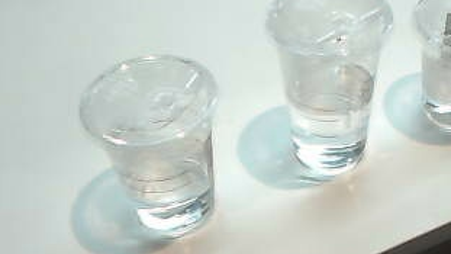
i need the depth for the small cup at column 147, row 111 0.460 metres
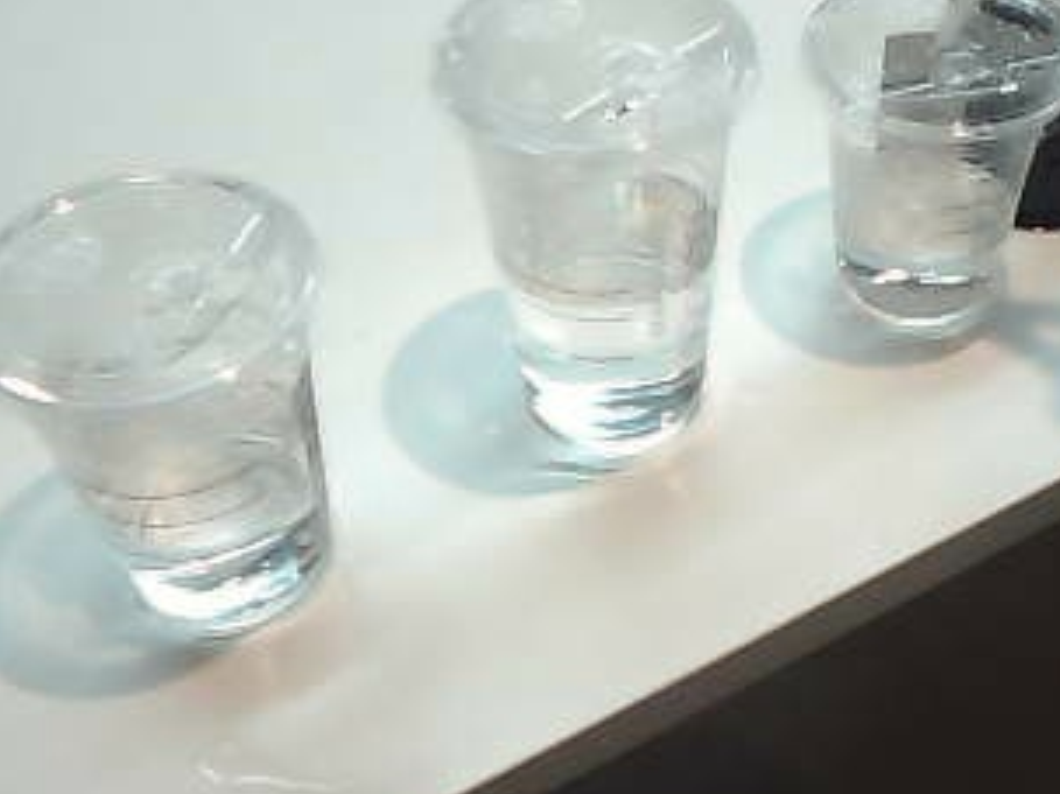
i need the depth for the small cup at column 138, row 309 0.429 metres
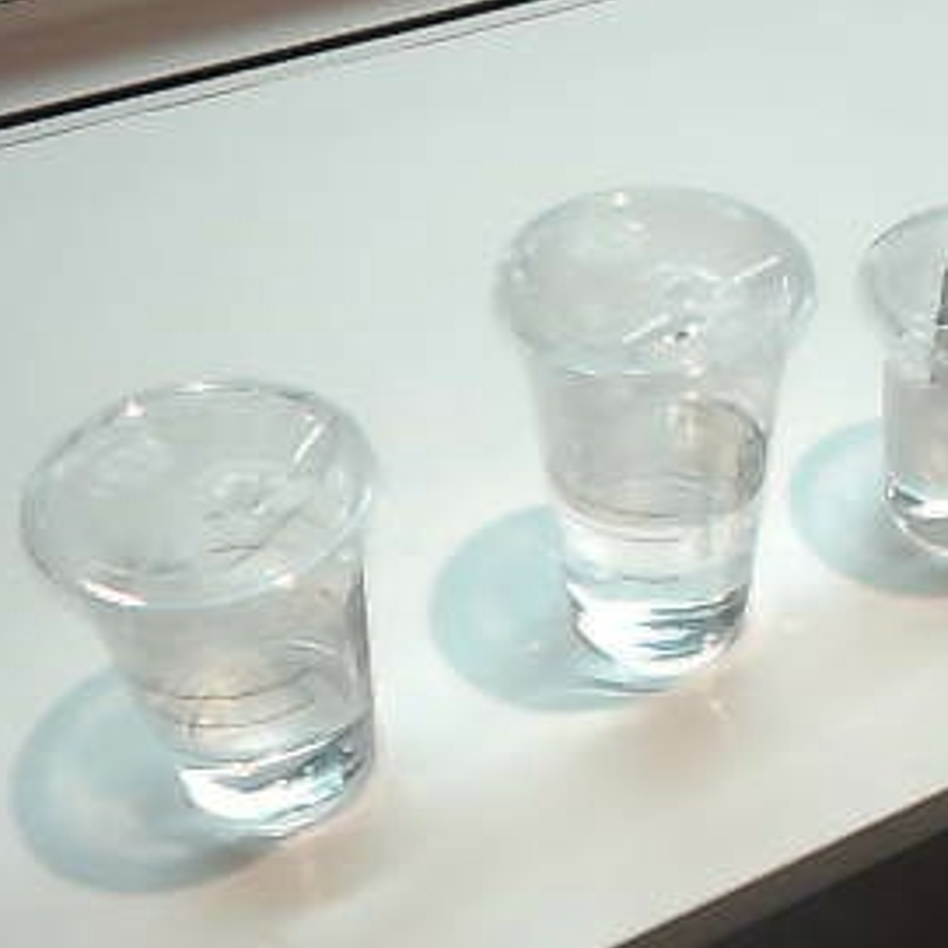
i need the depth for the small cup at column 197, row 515 0.437 metres
